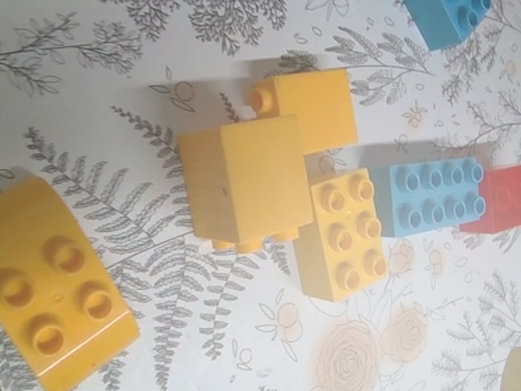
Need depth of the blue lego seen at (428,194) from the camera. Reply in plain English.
Seen from the camera, the blue lego seen at (428,194) lies at a depth of 24 cm.
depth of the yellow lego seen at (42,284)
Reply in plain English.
The image puts the yellow lego seen at (42,284) at a depth of 14 cm.
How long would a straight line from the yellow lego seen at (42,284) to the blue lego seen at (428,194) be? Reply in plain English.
Taking depth into account, the yellow lego seen at (42,284) and the blue lego seen at (428,194) are 17 cm apart.
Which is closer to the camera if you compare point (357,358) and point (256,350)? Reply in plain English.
Checking point (357,358) against point (256,350), the one with less depth is point (256,350).
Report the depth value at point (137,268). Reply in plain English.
The distance between the lens and point (137,268) is 18 cm.
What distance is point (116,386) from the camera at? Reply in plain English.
From the viewpoint of this photo, point (116,386) is 17 cm away.
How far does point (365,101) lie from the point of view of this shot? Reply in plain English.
The distance from the camera to point (365,101) is 24 cm.
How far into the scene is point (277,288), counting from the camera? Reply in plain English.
Point (277,288) sits 21 cm from the camera.
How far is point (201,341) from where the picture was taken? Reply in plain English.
From the lens, point (201,341) is about 19 cm away.
